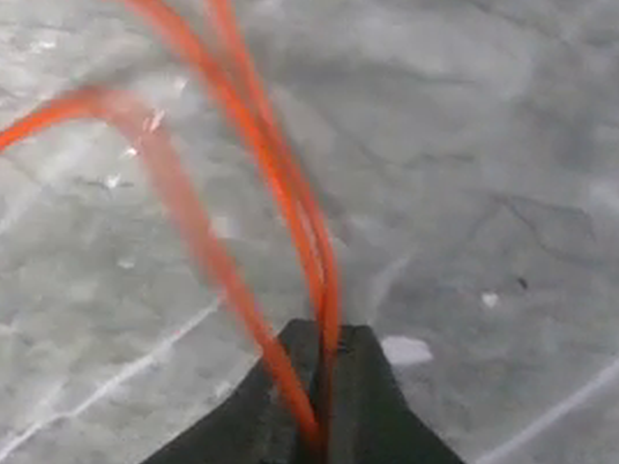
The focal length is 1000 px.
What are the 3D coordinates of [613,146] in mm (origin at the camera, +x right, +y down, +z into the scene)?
(44, -12, 142)

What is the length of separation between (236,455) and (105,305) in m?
0.064

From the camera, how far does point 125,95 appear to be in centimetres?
13.7

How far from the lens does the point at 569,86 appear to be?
13.8 centimetres

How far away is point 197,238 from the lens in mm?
146

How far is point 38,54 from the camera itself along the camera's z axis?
0.442 feet

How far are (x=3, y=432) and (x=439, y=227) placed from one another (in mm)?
75

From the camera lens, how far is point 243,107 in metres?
0.138

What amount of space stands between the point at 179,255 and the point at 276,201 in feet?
0.054

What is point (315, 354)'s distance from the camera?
12.8cm

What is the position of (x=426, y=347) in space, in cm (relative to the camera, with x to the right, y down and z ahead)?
(1.8, 1.8, 15.5)

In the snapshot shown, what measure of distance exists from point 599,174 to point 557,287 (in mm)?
19

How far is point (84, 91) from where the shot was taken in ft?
0.449

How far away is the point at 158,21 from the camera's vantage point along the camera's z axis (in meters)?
0.133

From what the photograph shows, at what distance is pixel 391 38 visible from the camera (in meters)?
0.135

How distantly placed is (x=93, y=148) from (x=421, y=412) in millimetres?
65

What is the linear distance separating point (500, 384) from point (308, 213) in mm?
42

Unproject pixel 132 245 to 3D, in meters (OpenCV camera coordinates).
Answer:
(-0.025, 0.002, 0.146)
